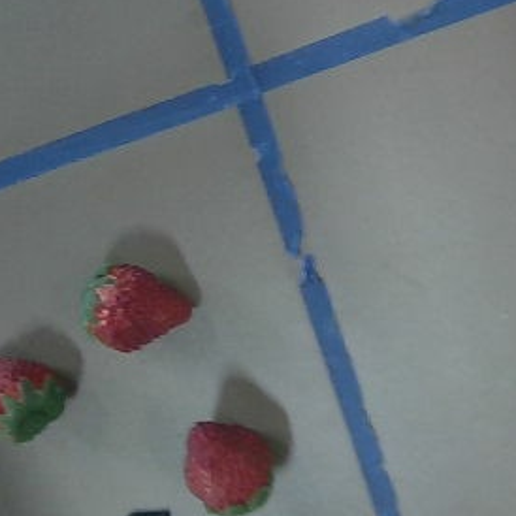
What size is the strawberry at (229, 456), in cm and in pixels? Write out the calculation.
Real size ≈ 3.1 cm
Endpoints: (224, 514), (233, 424)
Size in the image = √((233 − 224)² + (514 − 424)²) = 90 px
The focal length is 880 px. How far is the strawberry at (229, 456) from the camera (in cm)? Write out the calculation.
Depth = focal length × real size ÷ size in the image = 880 × 3.1 ÷ 90 = 30.3 cm
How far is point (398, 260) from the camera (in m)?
0.30
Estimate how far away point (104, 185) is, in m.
0.32
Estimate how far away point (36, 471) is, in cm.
36.3
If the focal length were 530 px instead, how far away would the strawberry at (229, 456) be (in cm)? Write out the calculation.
Depth = focal length × real size ÷ size in the image = 530 × 3.1 ÷ 90 = 18.3 cm
